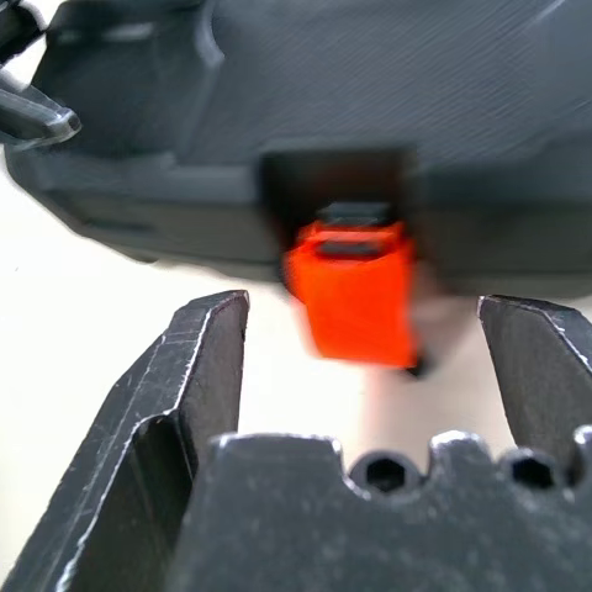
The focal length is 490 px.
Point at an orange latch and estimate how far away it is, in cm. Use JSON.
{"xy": [350, 274], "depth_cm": 11.0}
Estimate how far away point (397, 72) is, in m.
0.104
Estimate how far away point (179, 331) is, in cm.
7.4
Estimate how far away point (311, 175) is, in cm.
11.2
